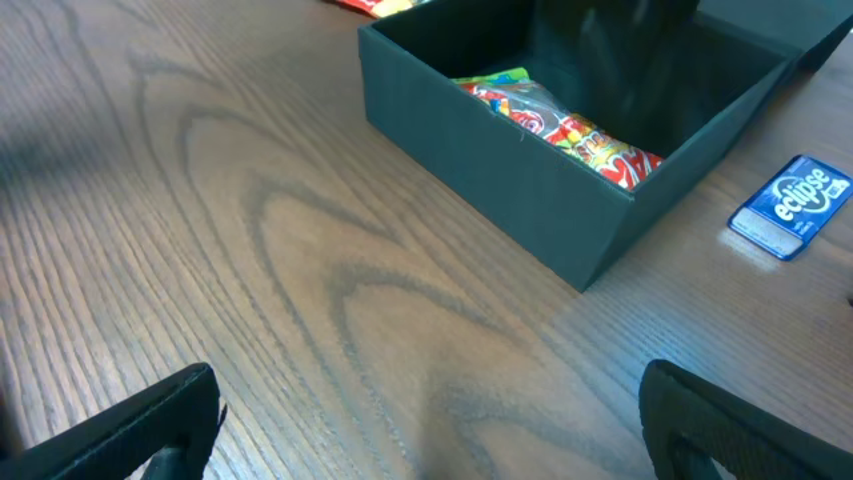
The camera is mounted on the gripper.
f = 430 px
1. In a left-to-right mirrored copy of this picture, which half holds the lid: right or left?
Left
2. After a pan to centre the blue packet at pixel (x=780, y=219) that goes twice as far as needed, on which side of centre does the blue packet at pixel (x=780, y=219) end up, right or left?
Left
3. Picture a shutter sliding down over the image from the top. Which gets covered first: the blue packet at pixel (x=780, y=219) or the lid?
The lid
